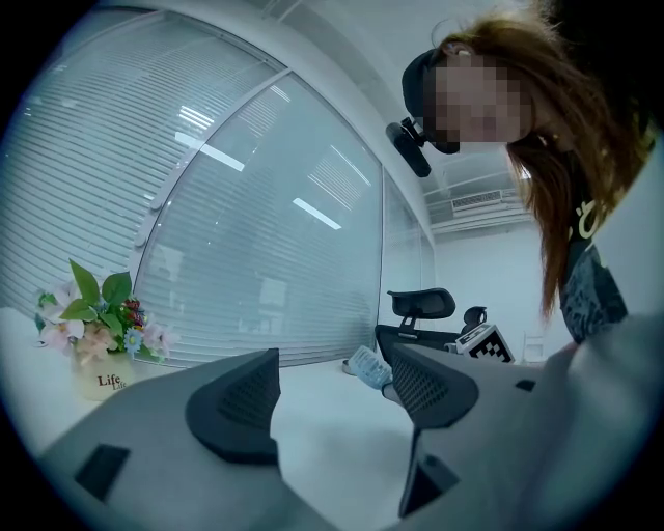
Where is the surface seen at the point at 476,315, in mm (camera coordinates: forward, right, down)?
(1001, 1186, 420)

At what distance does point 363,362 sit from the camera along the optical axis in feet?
0.680

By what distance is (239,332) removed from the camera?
40.5 centimetres

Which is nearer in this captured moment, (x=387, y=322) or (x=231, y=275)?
(x=231, y=275)

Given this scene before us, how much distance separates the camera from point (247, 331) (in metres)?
0.423

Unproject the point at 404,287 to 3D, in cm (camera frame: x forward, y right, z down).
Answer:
(132.5, 62.6, 20.1)

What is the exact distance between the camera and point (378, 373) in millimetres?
196

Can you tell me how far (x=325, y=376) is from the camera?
0.461 m

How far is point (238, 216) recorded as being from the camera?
0.429m

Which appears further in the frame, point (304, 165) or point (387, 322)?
point (387, 322)

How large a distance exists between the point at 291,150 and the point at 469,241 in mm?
3472

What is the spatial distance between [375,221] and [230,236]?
2.936ft

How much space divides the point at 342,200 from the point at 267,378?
0.857 m

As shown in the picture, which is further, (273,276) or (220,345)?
(273,276)

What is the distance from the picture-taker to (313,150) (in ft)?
2.255

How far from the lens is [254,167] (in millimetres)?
470

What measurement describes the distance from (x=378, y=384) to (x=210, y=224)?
537 mm

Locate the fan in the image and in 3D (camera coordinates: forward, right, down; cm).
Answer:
(367, 364), at (20.4, 4.9, 14.5)
